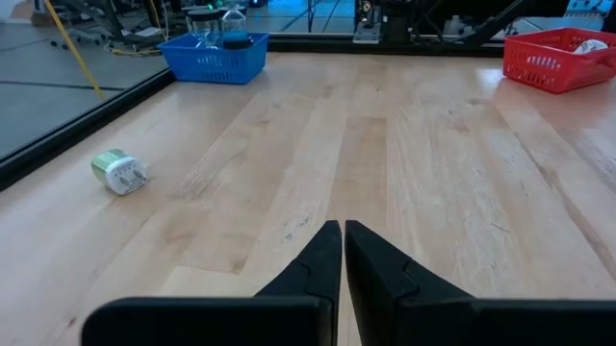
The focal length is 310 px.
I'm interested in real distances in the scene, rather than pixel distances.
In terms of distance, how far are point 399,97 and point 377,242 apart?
387 millimetres

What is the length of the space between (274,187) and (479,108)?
0.295 metres

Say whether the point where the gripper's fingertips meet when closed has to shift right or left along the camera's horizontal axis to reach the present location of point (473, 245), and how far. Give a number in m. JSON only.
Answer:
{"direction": "right", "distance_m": 0.105}

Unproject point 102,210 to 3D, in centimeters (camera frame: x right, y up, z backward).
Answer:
(-17.6, -2.8, -26.1)

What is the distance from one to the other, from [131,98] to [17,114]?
9.228 ft

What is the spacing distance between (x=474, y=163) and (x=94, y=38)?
5.048m

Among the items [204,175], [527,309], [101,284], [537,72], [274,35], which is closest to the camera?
[527,309]

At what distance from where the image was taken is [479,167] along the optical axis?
29.4cm

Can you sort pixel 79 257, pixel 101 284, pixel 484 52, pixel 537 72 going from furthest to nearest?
pixel 484 52 → pixel 537 72 → pixel 79 257 → pixel 101 284

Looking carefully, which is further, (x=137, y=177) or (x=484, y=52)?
(x=484, y=52)

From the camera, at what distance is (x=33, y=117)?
2.342 m

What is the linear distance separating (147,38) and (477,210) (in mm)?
4346

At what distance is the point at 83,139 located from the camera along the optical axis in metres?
0.363

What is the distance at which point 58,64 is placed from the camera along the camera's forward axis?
3.386 meters

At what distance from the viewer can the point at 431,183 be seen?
0.914 ft

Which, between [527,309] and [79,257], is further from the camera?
[79,257]

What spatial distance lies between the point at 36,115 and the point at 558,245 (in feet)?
10.381

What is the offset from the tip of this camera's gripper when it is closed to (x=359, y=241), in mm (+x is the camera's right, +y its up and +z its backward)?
(3, 1, 23)

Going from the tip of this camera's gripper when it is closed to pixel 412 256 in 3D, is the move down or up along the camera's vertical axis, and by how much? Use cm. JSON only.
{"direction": "down", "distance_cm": 3.6}

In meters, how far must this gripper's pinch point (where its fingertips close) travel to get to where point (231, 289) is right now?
0.118

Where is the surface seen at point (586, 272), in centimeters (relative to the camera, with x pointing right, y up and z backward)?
(17.8, -6.2, -19.8)

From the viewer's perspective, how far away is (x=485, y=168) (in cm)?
29.4

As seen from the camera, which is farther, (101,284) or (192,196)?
(192,196)

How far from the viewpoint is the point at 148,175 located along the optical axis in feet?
0.985

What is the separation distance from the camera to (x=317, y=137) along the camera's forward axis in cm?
35.0

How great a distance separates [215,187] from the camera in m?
0.282

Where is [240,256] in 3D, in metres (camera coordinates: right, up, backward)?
(-0.049, -0.056, -0.218)
